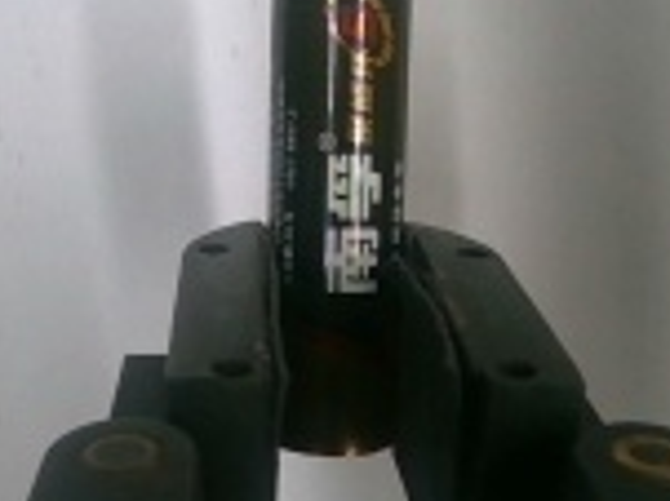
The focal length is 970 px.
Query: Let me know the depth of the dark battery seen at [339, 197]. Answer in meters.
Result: 0.089 m.
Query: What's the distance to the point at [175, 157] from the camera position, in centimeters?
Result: 14.6 cm.
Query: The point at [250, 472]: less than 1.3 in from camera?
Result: No.
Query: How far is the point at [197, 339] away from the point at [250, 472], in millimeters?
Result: 13 mm.
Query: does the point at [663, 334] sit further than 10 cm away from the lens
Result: Yes.
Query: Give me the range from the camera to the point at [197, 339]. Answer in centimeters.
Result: 8.1 cm.
